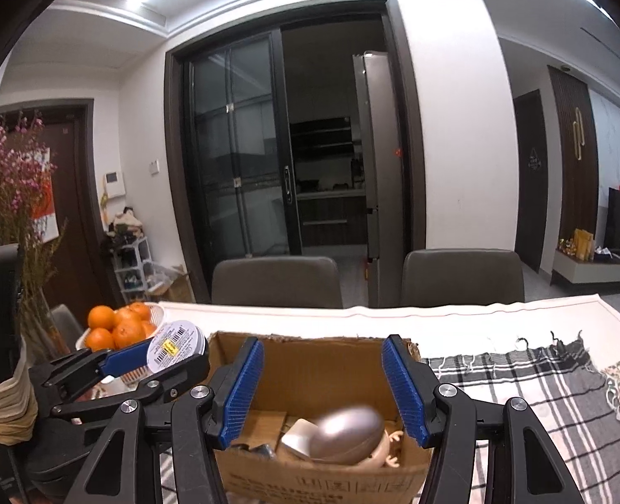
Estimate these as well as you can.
Q: How do the surface at (x=443, y=286) and the surface at (x=483, y=317) compare, which is closer to the camera?
A: The surface at (x=483, y=317).
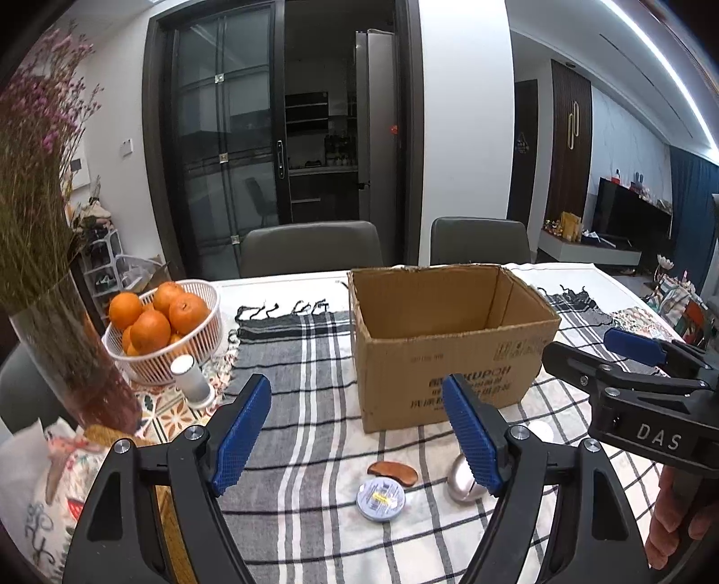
Q: How do the surface at (x=185, y=209) and the surface at (x=206, y=457) compare, which is closer to the camera?
A: The surface at (x=206, y=457).
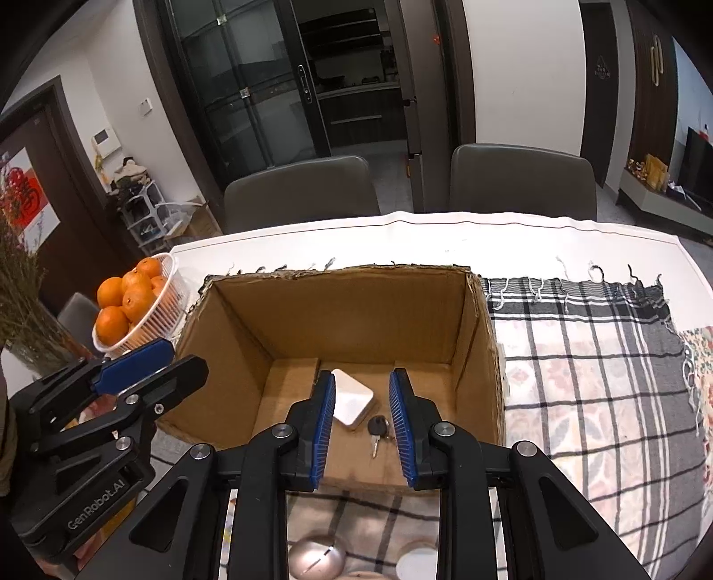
Q: How do the surface at (x=449, y=396) and the surface at (x=426, y=242) compare, which is closer to the camera?
A: The surface at (x=449, y=396).
